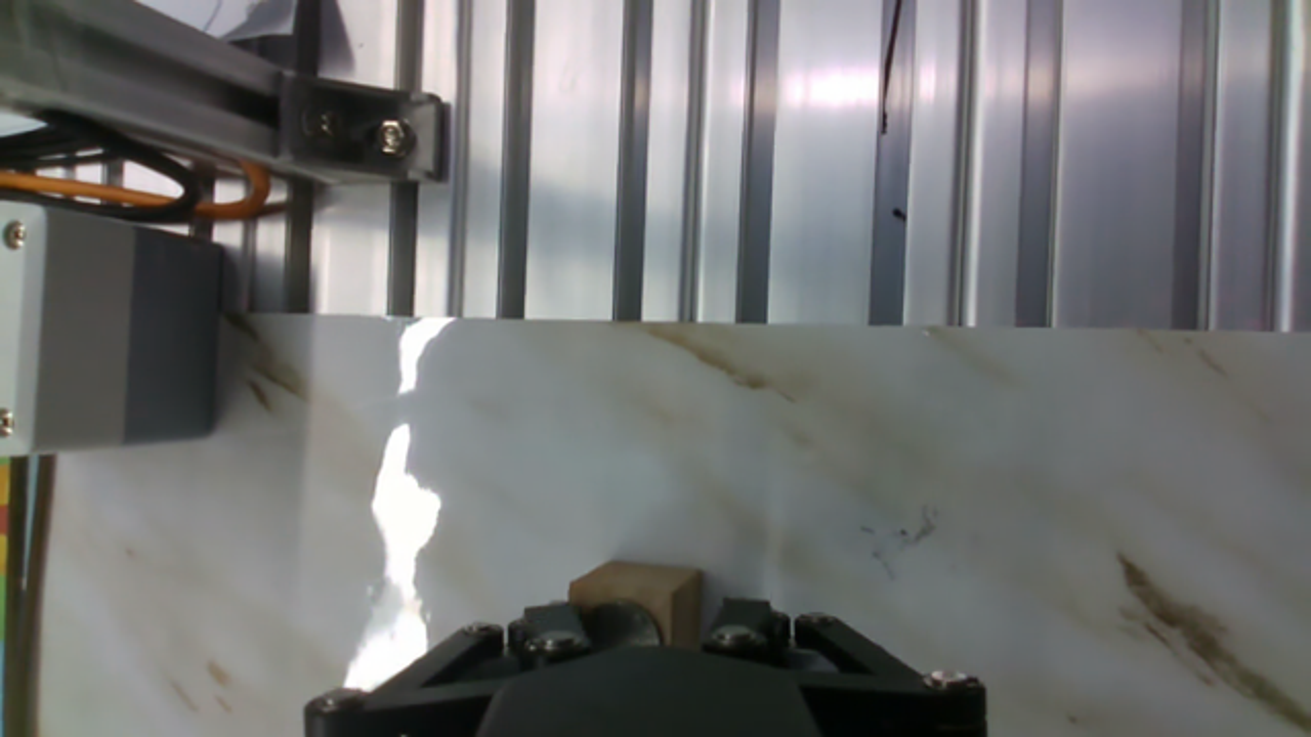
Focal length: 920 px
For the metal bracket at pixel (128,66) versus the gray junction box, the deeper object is the gray junction box.
